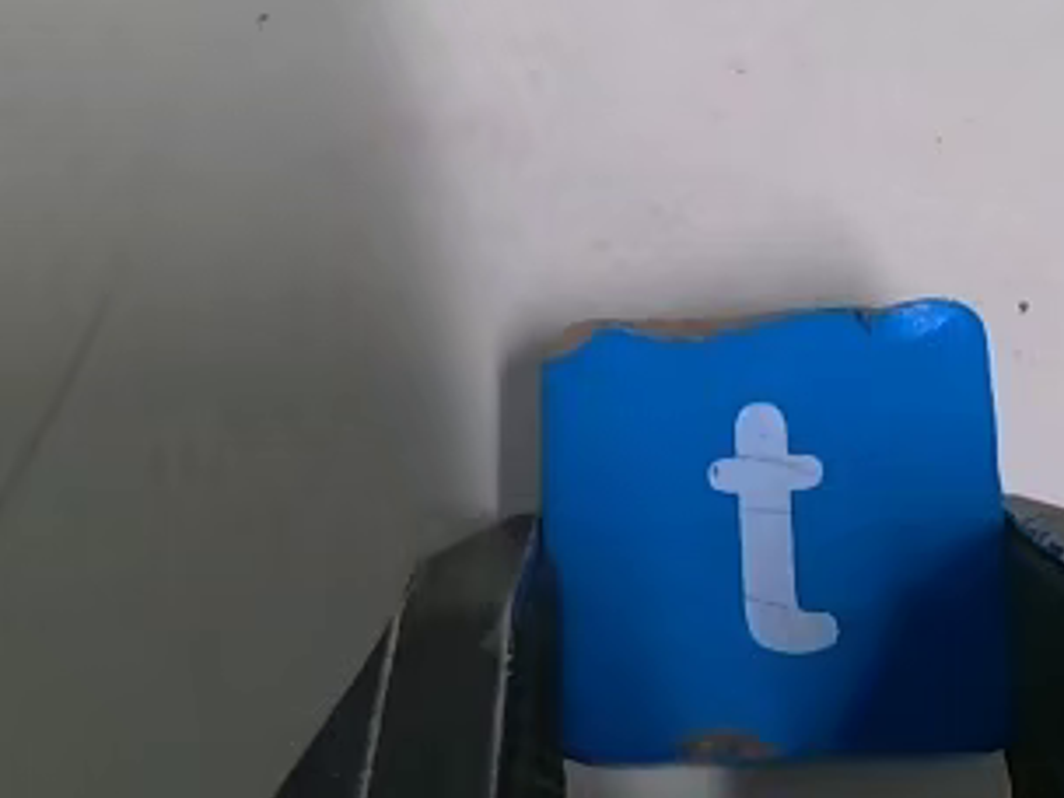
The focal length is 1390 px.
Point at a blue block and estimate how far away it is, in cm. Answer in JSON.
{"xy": [775, 498], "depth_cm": 10.0}
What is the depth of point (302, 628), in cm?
10.5
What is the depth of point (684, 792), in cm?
9.8
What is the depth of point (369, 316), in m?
0.112
